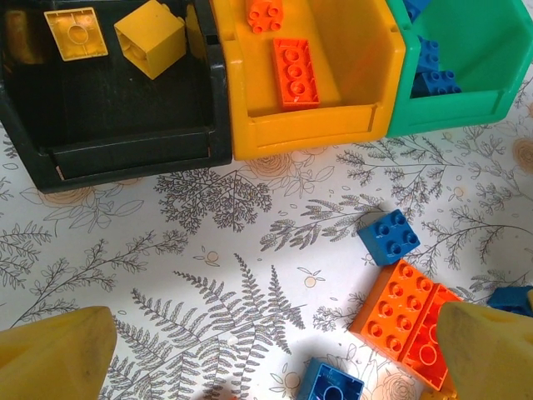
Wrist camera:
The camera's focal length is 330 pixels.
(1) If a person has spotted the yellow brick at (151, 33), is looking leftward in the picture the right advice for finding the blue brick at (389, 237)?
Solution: no
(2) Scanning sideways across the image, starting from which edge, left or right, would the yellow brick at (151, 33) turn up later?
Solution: right
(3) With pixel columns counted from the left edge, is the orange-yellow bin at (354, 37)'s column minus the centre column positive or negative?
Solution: positive
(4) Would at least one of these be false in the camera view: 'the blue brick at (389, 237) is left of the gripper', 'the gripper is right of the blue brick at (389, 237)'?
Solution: yes
